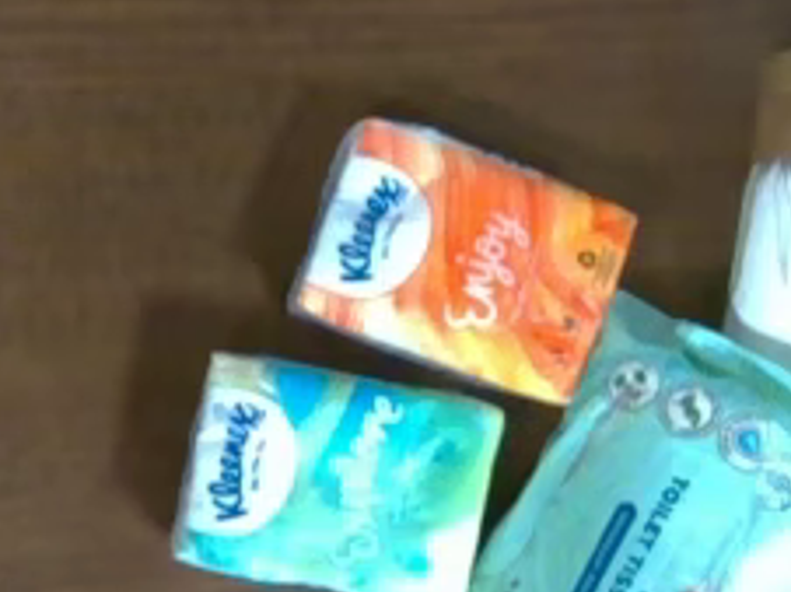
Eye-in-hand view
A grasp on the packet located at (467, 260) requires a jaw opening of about 0.075 m.
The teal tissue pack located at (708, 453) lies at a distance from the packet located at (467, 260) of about 0.074 m.
